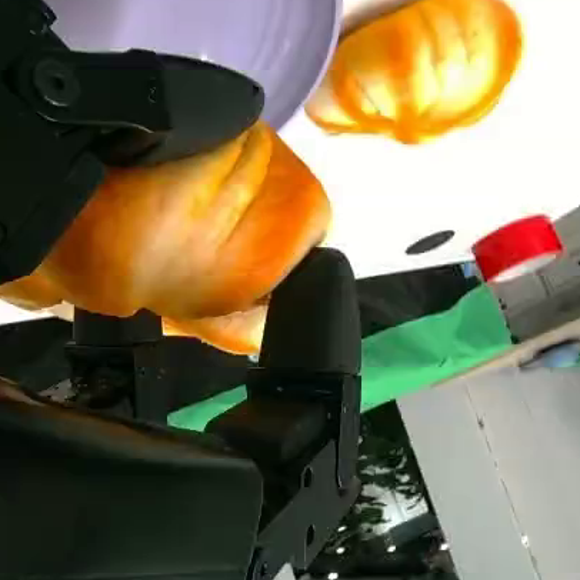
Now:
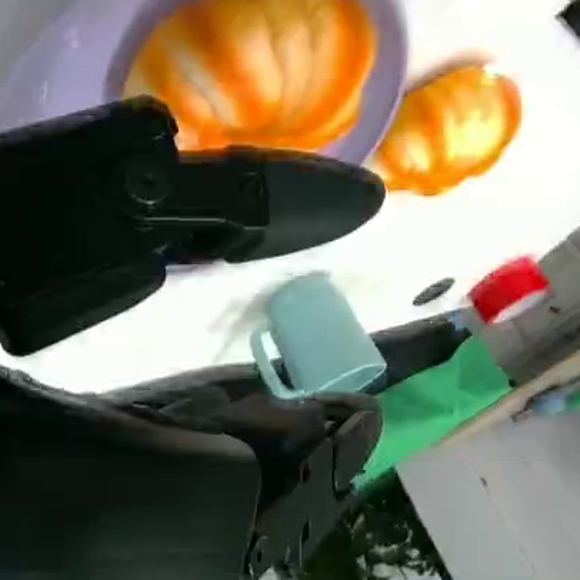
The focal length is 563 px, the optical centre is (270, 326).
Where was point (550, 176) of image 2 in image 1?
[573, 129]
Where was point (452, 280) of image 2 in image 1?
[451, 233]
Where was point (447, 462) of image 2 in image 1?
[448, 400]
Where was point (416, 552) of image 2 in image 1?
[406, 477]
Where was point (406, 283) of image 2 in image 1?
[395, 232]
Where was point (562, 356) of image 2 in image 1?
out of view
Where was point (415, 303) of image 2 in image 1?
[408, 252]
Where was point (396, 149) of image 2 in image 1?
[353, 90]
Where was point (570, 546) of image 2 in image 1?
[555, 496]
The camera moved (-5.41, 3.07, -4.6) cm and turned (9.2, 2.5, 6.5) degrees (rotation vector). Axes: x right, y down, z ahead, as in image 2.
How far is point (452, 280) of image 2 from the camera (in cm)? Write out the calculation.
Same point in image 1: (451, 233)
Lens distortion: small
With the camera's turn undone = (451, 233) rotated by (-9.2, -2.5, -6.5) degrees = (415, 307)
Disparity in x = 415 − 452 = -37 px
Pixels from centre = 415 − 270 = 145 px
Depth = (focal length × move right − pixels from centre × move ahead) / disparity = (563 × (-5.41) − 145 × (-4.6)) / (-37) = (-3045.83 − (-667)) / (-37) = -2378.83 / (-37) = 64.3 cm
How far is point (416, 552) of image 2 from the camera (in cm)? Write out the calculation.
Same point in image 1: (406, 477)
Lens distortion: small
With the camera's turn undone = (406, 477) rotated by (-9.2, -2.5, -6.5) degrees = (409, 561)
Disparity in y = 561 − 552 = 9 px, too small to triangulate
Depth ≈ 378.7 cm
